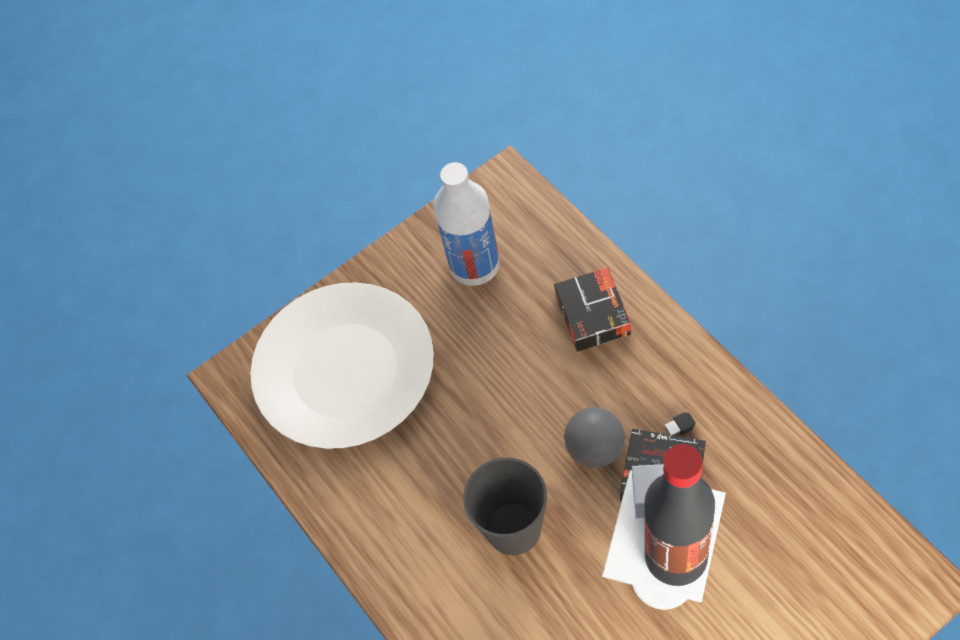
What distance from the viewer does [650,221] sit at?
7.914ft

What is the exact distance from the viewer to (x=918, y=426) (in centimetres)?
214.6

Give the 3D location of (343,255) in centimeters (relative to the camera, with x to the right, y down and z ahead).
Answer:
(-27.0, -12.8, 245.7)

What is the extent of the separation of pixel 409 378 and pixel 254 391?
182 mm

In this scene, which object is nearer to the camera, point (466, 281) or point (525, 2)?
point (466, 281)

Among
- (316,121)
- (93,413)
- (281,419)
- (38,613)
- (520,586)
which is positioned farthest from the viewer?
(316,121)

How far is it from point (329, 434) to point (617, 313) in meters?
0.361

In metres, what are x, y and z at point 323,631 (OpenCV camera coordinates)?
(-0.264, 0.525, 2.092)

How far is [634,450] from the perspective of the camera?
53.52 inches

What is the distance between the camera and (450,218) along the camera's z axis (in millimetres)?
1399

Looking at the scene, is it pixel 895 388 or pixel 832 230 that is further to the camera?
pixel 832 230

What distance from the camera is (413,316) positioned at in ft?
4.856

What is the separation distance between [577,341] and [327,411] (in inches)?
11.93

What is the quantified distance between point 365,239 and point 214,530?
0.644m

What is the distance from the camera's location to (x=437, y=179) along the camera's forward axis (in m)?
2.520

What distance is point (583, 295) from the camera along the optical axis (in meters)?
1.458

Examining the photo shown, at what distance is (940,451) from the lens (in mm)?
2119
